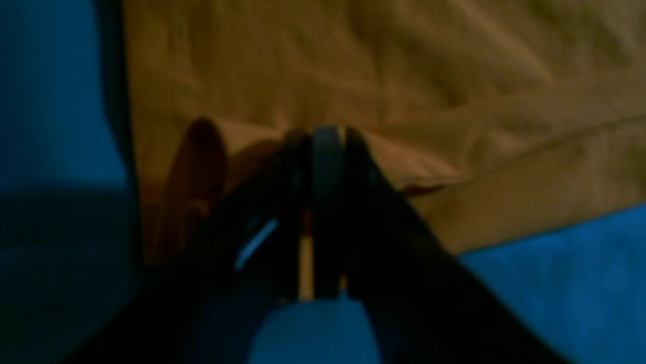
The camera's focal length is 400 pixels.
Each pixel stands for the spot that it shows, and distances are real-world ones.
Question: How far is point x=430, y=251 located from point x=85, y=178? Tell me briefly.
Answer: Around 113 millimeters.

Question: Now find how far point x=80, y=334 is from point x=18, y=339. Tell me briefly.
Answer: They're about 17 millimeters apart.

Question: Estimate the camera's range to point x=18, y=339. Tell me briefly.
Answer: Its depth is about 118 millimeters.

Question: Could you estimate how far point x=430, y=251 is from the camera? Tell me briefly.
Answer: It's roughly 68 millimeters from the lens.

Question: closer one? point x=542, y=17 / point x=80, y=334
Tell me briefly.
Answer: That would be point x=80, y=334.

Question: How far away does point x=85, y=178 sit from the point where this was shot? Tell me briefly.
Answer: It's about 127 millimeters away.

